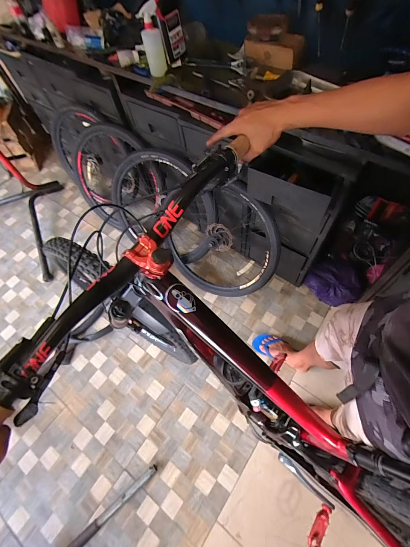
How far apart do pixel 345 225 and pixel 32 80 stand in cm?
208.5

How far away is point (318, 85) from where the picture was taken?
86.4cm

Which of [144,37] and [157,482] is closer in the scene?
[144,37]

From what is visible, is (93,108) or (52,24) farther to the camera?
(93,108)

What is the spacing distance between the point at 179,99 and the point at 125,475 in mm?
1557

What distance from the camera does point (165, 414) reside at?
49.89 inches

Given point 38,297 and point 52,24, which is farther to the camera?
point 38,297

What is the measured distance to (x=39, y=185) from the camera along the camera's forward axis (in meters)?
2.016

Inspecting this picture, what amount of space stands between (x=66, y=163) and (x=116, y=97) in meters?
0.803

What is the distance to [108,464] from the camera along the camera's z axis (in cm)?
121.1

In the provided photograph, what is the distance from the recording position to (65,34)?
1.254 meters

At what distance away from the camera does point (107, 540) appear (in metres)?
1.084

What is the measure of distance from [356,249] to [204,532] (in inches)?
54.57

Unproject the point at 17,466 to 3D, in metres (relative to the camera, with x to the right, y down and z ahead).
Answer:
(-0.799, 0.823, 1.248)

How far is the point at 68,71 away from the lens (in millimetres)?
1359

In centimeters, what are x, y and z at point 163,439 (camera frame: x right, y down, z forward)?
(-17.7, 71.5, 122.1)

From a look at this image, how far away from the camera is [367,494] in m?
0.611

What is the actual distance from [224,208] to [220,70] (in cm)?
57.0

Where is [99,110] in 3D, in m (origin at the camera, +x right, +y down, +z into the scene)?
(-0.575, -0.895, 1.458)

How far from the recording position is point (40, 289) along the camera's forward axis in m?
1.664

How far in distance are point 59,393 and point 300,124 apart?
151.2 centimetres

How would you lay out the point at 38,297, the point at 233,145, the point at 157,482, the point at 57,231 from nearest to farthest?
the point at 233,145, the point at 157,482, the point at 38,297, the point at 57,231

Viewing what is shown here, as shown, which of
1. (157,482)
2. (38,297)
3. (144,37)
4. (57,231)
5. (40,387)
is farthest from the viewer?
(57,231)
